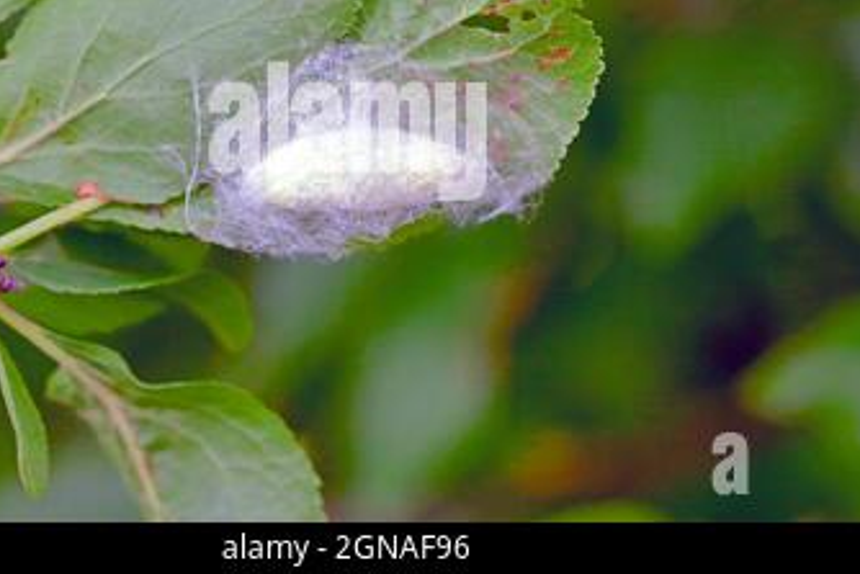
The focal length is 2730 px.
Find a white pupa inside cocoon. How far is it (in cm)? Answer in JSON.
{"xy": [361, 163], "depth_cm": 23.1}
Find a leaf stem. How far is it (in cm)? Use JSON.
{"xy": [91, 387], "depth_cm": 24.4}
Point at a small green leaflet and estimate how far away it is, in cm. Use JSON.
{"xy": [150, 57], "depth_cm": 23.0}
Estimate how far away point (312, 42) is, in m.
0.227
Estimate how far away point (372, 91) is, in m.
0.229
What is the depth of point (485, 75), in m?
0.230
